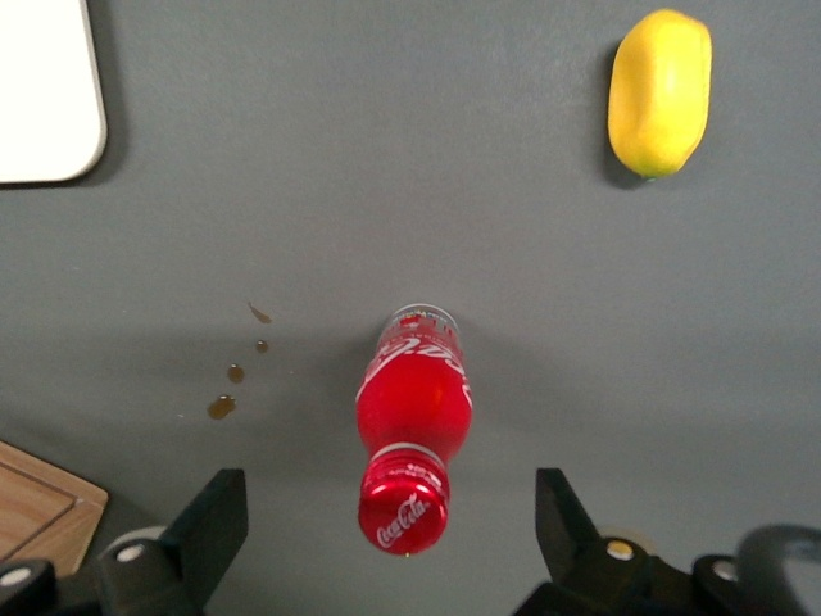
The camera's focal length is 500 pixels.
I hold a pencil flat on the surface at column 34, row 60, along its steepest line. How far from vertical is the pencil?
88°
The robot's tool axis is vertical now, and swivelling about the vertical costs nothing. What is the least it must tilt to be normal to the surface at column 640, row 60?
74°
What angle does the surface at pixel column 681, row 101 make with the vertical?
84°
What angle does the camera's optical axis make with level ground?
78°
